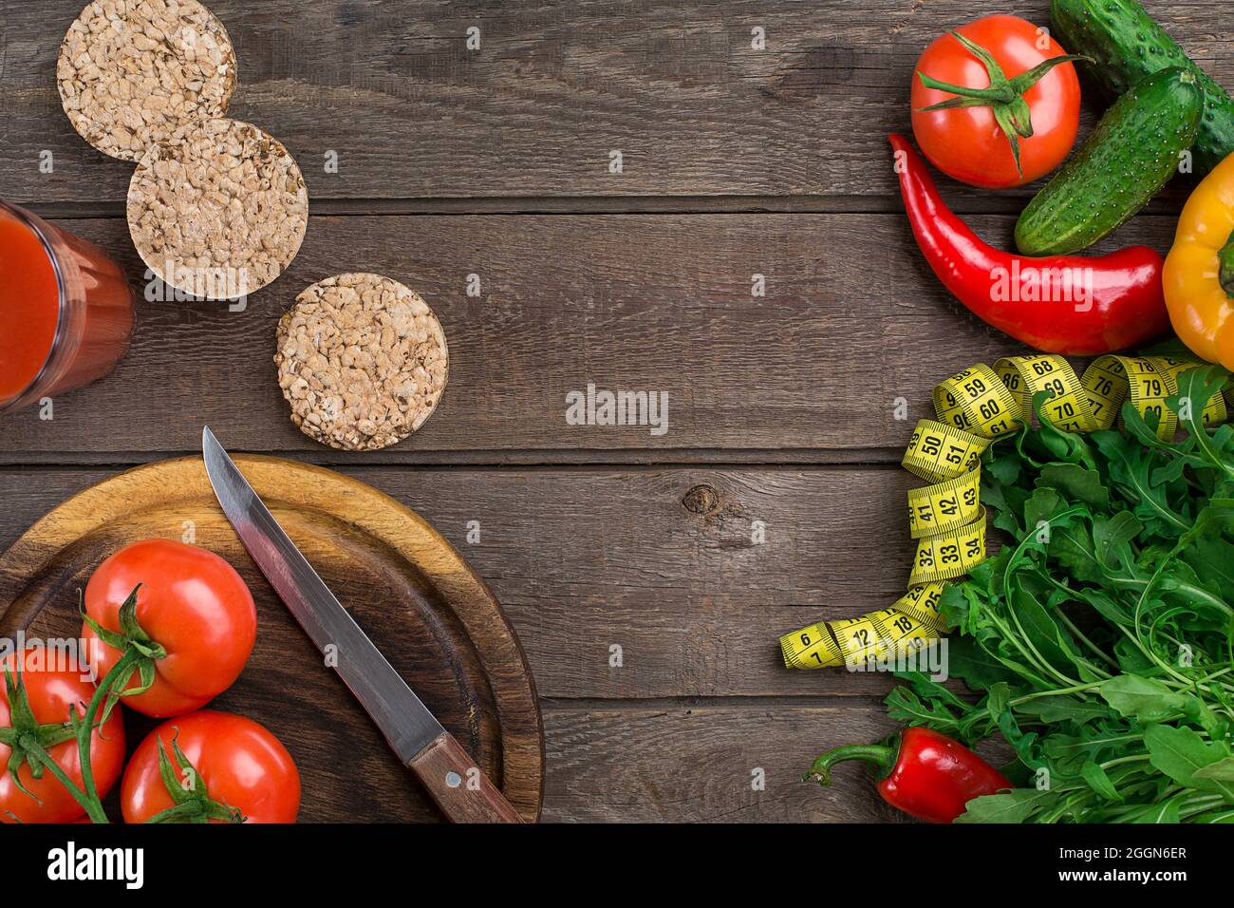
(1) Looking at the picture, what's the actual width of the green cucumber located at x=1114, y=165? (in centimeters)
Solution: 3.7
(2) What distance separates the red chili pepper located at x=1035, y=283 from the red tomato located at x=217, y=768? (in centimeters)
Solution: 40.0
(3) Judging by the image, how wide do you think the red chili pepper located at x=1035, y=283 is? (in centimeters)
Solution: 3.8
(4) Along its longest axis, how long is the red tomato located at x=217, y=768? (in centimeters)
Solution: 6.8
(5) camera to the kitchen knife distance pls
(in centimeters)
Solution: 58.1
(6) Let me know the length of the green cucumber located at x=1114, y=165. (in centimeters)
Solution: 10.4
